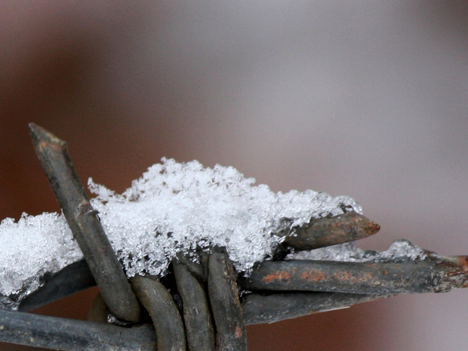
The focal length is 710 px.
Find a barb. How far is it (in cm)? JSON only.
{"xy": [86, 224], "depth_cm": 5.5}
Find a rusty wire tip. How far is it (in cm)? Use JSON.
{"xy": [332, 231], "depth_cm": 5.8}
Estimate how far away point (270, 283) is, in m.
0.059
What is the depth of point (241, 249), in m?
0.059
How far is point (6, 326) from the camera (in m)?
0.052
